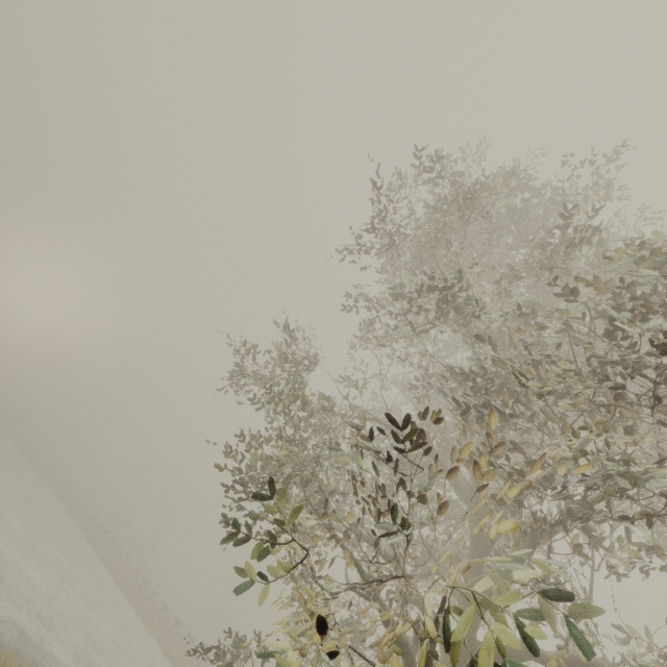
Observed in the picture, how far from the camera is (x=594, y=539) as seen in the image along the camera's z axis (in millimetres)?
3971

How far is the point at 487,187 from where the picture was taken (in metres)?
7.01

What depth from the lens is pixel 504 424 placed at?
493 centimetres

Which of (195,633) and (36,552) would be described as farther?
(195,633)

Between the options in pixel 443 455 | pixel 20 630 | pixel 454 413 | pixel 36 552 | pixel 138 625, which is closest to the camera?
pixel 454 413

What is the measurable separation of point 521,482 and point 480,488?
60cm

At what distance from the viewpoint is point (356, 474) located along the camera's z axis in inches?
144

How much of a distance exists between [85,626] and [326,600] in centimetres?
1887

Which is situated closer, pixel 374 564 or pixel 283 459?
pixel 374 564

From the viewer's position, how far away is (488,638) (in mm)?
1462

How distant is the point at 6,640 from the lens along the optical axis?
873 cm

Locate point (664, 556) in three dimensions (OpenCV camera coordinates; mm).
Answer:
(4066, 2734, 4098)

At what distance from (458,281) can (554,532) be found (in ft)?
14.2

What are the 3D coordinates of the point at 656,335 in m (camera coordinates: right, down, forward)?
(3.85, 0.02, 3.98)

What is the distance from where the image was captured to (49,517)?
27.6 metres

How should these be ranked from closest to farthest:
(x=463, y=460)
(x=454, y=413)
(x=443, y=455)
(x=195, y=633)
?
(x=463, y=460)
(x=454, y=413)
(x=443, y=455)
(x=195, y=633)

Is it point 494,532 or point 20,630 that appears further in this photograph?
point 20,630

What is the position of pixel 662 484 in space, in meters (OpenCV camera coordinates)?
(3.34, 1.53, 3.38)

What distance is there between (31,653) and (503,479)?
13.5 metres

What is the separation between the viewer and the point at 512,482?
4.21m
